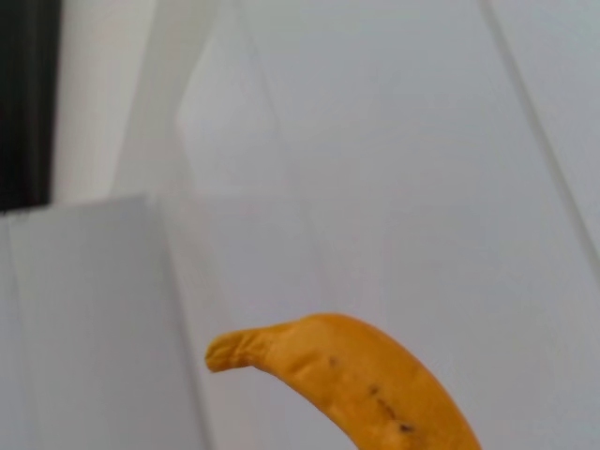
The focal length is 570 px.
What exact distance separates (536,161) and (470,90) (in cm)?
8.9

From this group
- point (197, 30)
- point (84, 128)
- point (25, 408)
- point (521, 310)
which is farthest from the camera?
point (84, 128)

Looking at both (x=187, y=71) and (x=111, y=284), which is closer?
(x=187, y=71)

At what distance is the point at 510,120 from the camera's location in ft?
1.468

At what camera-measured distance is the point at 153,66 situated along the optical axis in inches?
51.41

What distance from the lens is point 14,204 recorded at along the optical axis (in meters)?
3.844

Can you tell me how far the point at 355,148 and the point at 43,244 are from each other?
1087 millimetres

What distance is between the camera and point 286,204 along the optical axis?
31.62 inches

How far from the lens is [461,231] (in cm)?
51.0

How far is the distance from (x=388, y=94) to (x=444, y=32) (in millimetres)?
93

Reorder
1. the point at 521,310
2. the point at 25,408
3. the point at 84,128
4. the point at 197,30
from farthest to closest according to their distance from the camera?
the point at 84,128
the point at 25,408
the point at 197,30
the point at 521,310

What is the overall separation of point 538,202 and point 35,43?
2525 millimetres

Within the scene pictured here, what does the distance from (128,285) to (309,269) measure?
2.715 ft

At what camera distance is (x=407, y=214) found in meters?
0.574

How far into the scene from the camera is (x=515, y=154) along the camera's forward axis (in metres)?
0.448

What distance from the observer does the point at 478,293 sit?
19.85 inches

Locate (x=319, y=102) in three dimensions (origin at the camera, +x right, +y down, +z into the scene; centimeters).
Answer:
(1.6, -15.1, 69.0)

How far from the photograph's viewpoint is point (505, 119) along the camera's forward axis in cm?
45.1

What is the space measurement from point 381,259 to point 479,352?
0.154 metres

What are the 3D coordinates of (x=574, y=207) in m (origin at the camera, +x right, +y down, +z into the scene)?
(0.191, -0.014, 0.409)

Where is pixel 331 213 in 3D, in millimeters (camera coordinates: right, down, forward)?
(31, -17, 701)

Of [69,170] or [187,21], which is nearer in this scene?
[187,21]
